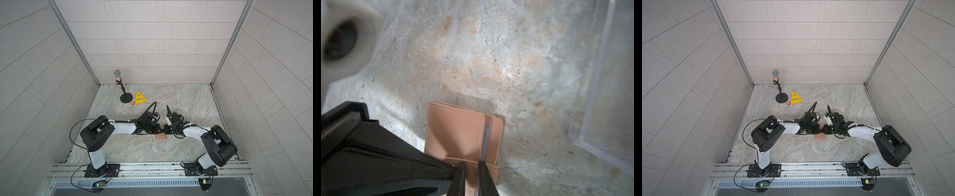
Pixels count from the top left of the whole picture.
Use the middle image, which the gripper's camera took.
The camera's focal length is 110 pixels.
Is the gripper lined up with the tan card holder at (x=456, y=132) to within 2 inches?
Yes.
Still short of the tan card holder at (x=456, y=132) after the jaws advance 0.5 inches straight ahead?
Yes.
